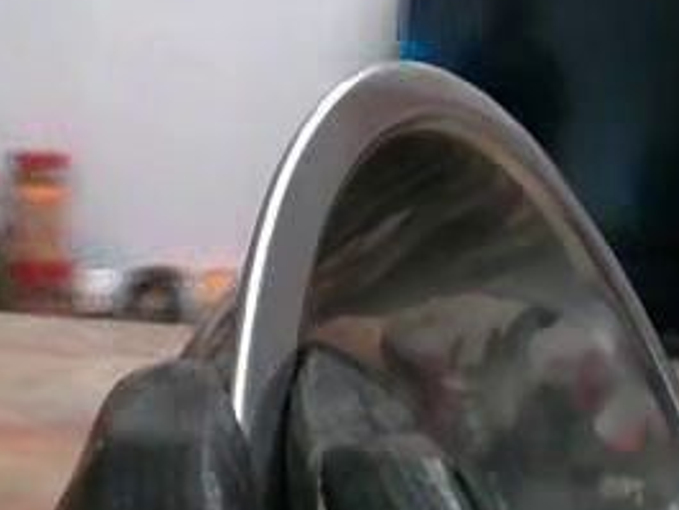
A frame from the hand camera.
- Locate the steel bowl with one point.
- [539, 454]
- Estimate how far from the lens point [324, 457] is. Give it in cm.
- 7.5 cm
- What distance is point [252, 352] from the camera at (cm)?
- 9.3 cm
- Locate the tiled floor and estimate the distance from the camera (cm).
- not in frame
